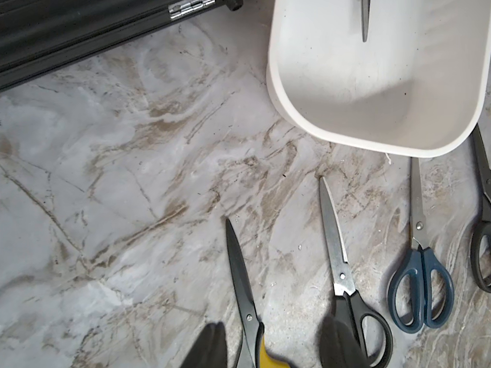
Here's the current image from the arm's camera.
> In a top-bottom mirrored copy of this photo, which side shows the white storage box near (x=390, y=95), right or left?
right
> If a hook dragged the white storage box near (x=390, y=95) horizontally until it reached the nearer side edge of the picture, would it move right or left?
right
